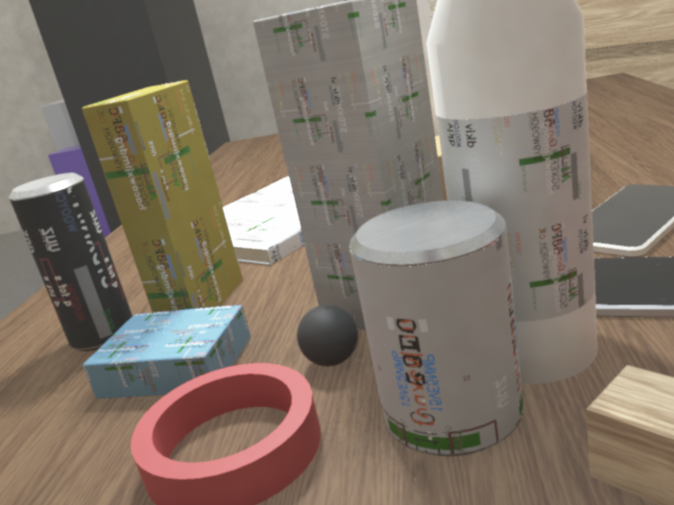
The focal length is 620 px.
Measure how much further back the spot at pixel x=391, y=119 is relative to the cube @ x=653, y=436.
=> 14.3 centimetres.
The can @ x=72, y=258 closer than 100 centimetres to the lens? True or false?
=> True.
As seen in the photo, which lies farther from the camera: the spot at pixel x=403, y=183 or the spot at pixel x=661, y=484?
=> The spot at pixel x=403, y=183.
